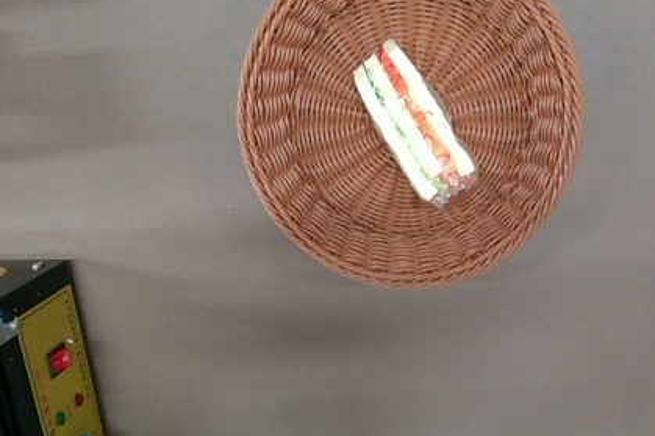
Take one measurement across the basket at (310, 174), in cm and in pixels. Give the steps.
True span ≈ 29.2 cm
Edge pixels: (238, 133), (580, 84)
Apparent span = √((580 - 238)² + (133 - 84)²) = 345 px
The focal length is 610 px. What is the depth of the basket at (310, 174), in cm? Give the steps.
Depth = focal length · true span / apparent span = 610 · 29.2 / 345 = 51.6 cm
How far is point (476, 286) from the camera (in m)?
0.628
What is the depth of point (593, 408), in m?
0.679
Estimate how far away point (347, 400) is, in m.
0.677
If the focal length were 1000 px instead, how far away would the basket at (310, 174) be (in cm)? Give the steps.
Depth = focal length · true span / apparent span = 1000 · 29.2 / 345 = 84.6 cm
